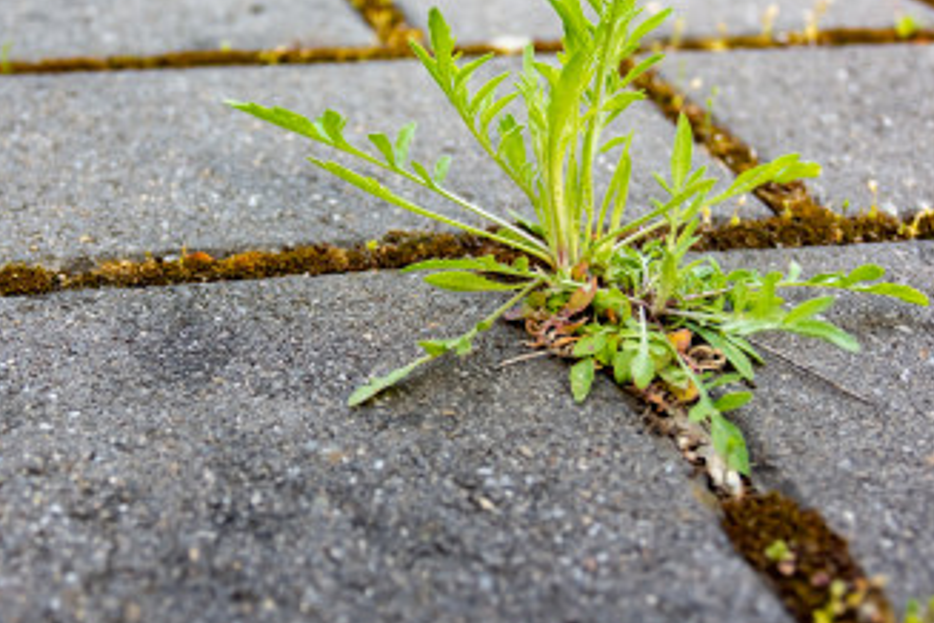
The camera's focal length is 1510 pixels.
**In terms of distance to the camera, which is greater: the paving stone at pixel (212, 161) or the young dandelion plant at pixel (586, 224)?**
paving stone

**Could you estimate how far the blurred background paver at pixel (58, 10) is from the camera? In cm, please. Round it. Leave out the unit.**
49

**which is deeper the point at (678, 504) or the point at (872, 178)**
point at (872, 178)

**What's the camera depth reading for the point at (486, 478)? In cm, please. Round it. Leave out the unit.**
30

